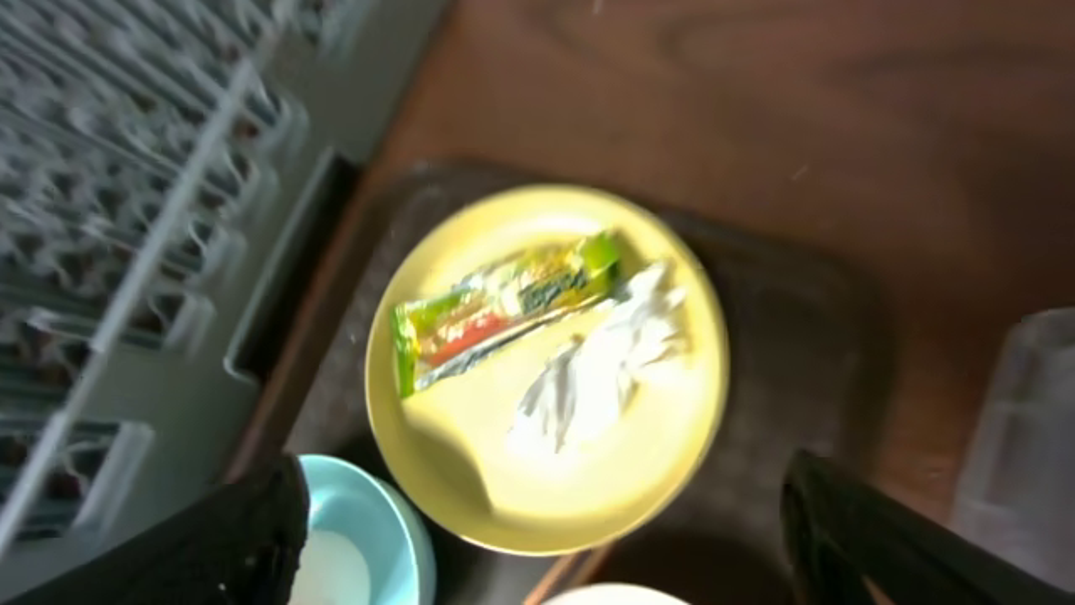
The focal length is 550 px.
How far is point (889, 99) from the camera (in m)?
0.29
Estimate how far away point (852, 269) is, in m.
0.27
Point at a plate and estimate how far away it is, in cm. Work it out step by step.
Position in the image: (531, 505)
Edges: (381, 452), (710, 287)
Size in pixels = √((710 - 381)² + (452 - 287)²) = 368 px
True size ≈ 18.9 cm
Depth = focal length × true size / size in pixels = 550 × 18.9 / 368 = 28.2 cm
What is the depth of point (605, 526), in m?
0.26
